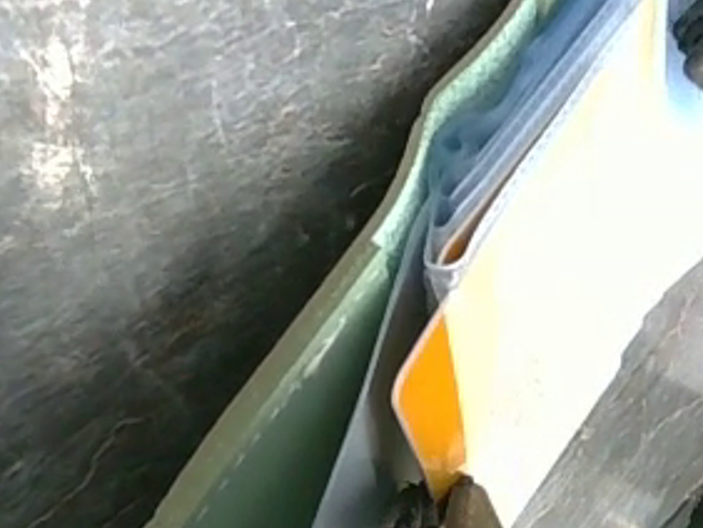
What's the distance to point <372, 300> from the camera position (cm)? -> 11.7 cm
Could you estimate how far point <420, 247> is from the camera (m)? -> 0.120 m
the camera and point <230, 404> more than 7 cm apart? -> yes
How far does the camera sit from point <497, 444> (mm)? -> 154 mm
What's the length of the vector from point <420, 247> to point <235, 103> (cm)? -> 3.2 cm
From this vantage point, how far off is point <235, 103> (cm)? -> 9.9 cm
